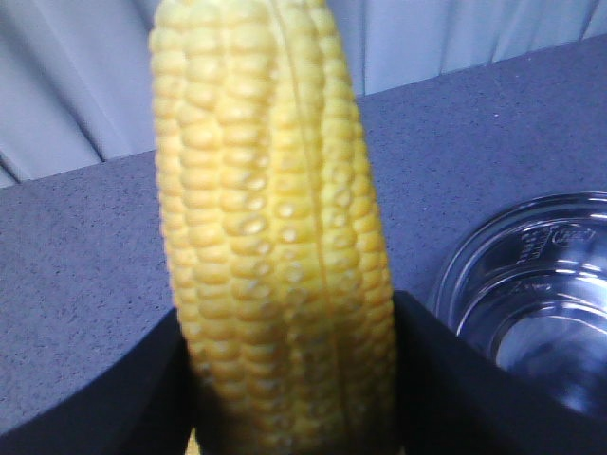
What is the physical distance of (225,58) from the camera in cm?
8.5

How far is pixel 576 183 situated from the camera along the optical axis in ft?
1.680

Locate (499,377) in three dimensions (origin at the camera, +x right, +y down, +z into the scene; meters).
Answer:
(0.035, 0.029, 0.079)

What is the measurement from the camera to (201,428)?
0.100 m

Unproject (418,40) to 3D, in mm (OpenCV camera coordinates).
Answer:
(158, -207, 584)

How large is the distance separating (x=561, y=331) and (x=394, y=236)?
0.175 metres

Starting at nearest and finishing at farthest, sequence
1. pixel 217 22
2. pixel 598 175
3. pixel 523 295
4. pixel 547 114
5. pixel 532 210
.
pixel 217 22 < pixel 532 210 < pixel 523 295 < pixel 598 175 < pixel 547 114

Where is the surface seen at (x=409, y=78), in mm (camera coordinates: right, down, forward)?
(157, -173, 628)

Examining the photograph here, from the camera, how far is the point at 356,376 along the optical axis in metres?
0.095

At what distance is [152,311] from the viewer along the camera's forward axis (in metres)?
0.494

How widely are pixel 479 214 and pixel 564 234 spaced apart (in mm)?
146

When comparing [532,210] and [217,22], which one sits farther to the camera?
[532,210]

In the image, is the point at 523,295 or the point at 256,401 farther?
the point at 523,295

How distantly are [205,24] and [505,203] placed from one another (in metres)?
0.494

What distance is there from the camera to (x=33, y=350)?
48.8 cm

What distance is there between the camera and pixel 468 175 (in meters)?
0.539

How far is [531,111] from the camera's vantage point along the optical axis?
0.578 metres

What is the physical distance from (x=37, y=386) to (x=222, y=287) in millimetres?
474

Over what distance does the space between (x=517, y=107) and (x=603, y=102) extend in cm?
9.9

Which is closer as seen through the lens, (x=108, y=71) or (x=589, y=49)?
(x=108, y=71)

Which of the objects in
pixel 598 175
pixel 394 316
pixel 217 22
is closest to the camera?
pixel 217 22

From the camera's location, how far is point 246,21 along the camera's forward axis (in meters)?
0.085

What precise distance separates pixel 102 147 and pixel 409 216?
0.402 meters
